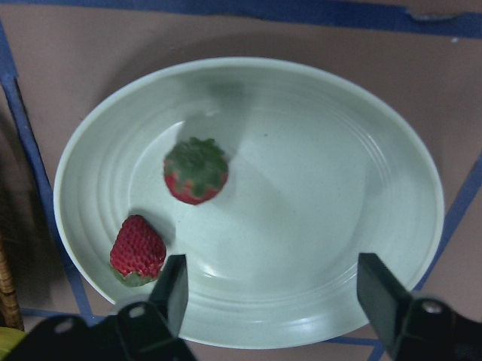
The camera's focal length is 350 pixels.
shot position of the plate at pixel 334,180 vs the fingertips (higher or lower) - higher
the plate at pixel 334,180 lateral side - right
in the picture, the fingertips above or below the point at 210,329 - above
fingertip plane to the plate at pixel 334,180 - 3 centimetres
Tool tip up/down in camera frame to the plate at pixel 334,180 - up
